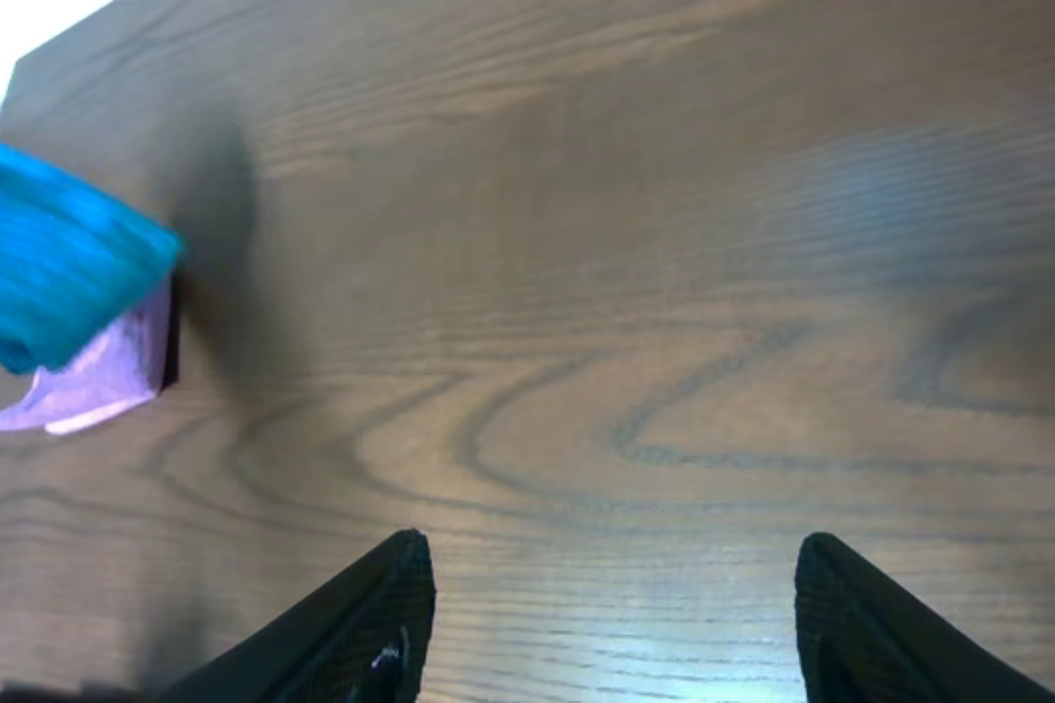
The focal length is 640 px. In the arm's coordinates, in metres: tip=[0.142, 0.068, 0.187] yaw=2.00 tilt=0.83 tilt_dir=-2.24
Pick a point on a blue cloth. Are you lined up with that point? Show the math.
Blue cloth: pixel (81, 254)
Going straight down, the gripper lands at: (818, 552)
Offset right in the picture ≈ -0.406 m
Offset up in the picture ≈ 0.170 m
Picture right, in the arm's axes = (cos(yaw), sin(yaw)) = (cos(2.00), sin(2.00)) = (-0.416, 0.909)
Picture up, in the arm's axes = (-sin(yaw), cos(yaw)) = (-0.909, -0.416)
Move = offset right · picture right + offset up · picture up = -0.406 · (-0.416, 0.909) + 0.170 · (-0.909, -0.416) = (0.014, -0.440) m
Target = tip + move = (0.142, 0.068) + (0.014, -0.440) = (0.156, -0.372) m
Distance to move = √(0.014² + (-0.440)²) = 0.440 m
Lined up (within 0.02 m)? 0.440 ≥ 0.02, so no
